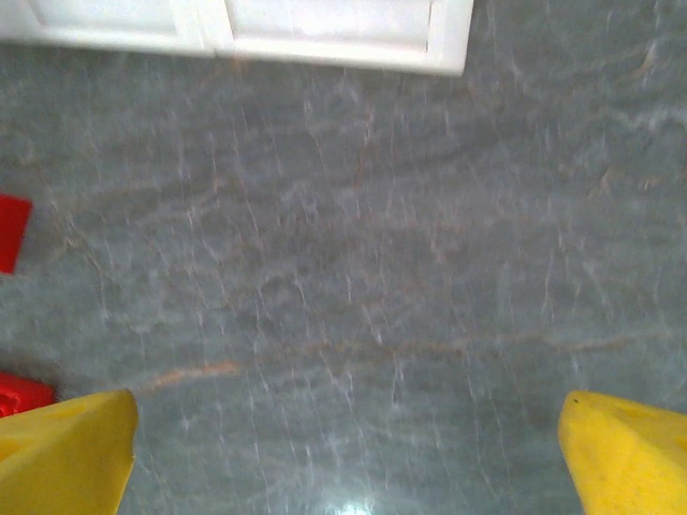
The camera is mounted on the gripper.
The distance separating the red lego @ column 15, row 209 from the fingertips is 10 inches.
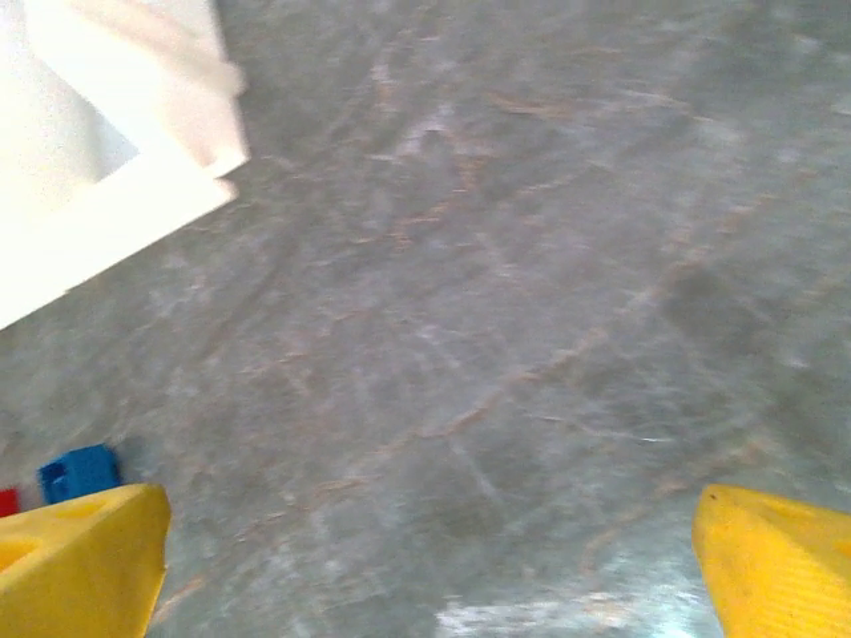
The distance separating the blue lego from the fingertips is 10 inches.
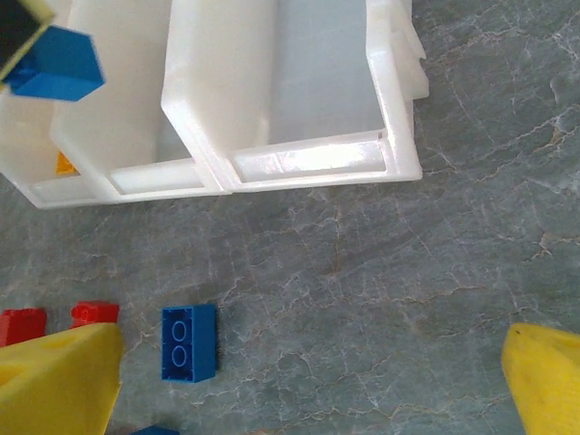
The distance separating the red lego @ column 87, row 313 from the fingertips is 11 inches.
